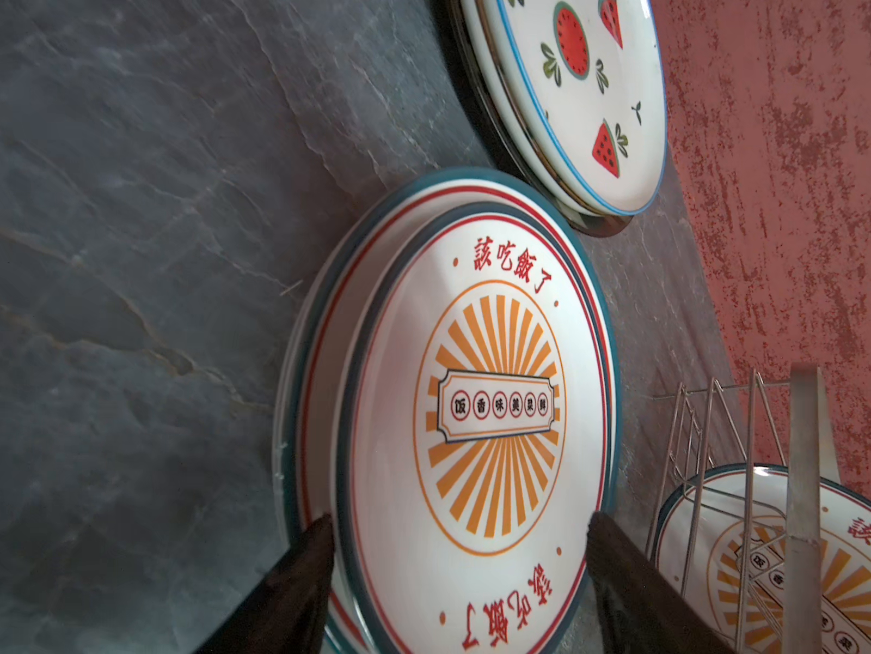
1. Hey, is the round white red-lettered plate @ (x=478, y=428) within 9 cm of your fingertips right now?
yes
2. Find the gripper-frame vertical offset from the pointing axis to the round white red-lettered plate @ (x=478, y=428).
2.0 cm down
